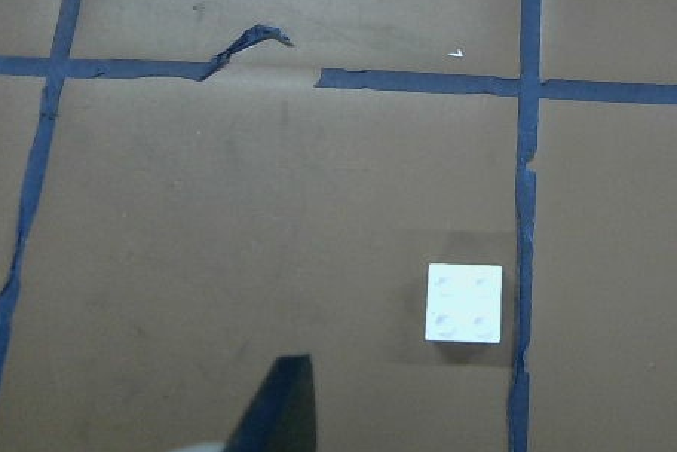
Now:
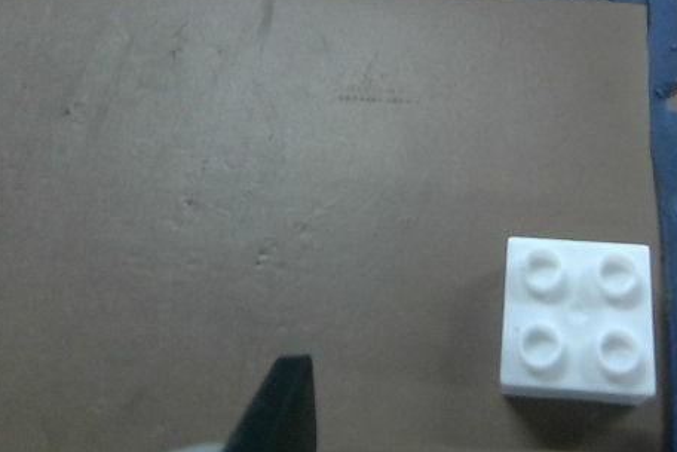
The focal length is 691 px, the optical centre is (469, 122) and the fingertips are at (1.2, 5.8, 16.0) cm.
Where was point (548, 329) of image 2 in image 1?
[448, 313]
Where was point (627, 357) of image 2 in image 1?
[486, 326]
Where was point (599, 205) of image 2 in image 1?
[483, 232]
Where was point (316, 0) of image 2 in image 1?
[313, 101]
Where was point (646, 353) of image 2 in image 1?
[495, 324]
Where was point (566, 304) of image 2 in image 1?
[457, 300]
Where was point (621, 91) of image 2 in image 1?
[499, 159]
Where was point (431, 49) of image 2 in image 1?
[385, 134]
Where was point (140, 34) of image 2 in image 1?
[205, 130]
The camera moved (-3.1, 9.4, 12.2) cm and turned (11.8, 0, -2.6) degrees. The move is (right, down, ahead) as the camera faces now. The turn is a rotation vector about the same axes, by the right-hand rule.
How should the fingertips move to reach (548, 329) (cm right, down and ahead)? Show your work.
In image 1: (448, 313)
Lens distortion: small
Corrected for the turn = (448, 313) rotated by (-11.8, 0, 2.6) degrees = (433, 477)
Shift in y = 477 - 329 = 148 px
Pixels from centre = 477 - 122 = 355 px
Depth = (focal length × move down - pixels from centre × move ahead) / shift = (691 × 9.4 - 355 × 12.2) / 148 = (6495.4 - 4331) / 148 = 2164.4 / 148 = 14.6 cm
Right of the camera = (x - centre x) × depth / focal length = (548 - 469) × 14.6 / 691 = 1.7 cm
Down from the camera = (y - centre y) × depth / focal length = (329 - 122) × 14.6 / 691 = 4.4 cm
Offset = (right, down, depth) - fingertips = (1.7, 4.4, 14.6) - (1.2, 5.8, 16.0) = (0.5, -1.4, -1.4) cm
Between the fingers? maybe
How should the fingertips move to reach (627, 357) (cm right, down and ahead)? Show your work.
In image 1: (486, 326)
Lens distortion: small
Corrected for the turn = (486, 326) rotated by (-11.8, 0, 2.6) degrees = (474, 494)
Shift in x = 474 - 627 = -153 px
Pixels from centre = 474 - 469 = 5 px
Depth = (focal length × move right - pixels from centre × move ahead) / shift = (691 × (-3.1) - 5 × 12.2) / (-153) = (-2142.1 - 61) / (-153) = -2203.1 / (-153) = 14.4 cm
Right of the camera = (x - centre x) × depth / focal length = (627 - 469) × 14.4 / 691 = 3.3 cm
Down from the camera = (y - centre y) × depth / focal length = (357 - 122) × 14.4 / 691 = 4.9 cm
Offset = (right, down, depth) - fingertips = (3.3, 4.9, 14.4) - (1.2, 5.8, 16.0) = (2.1, -0.9, -1.6) cm
Between the fingers? maybe
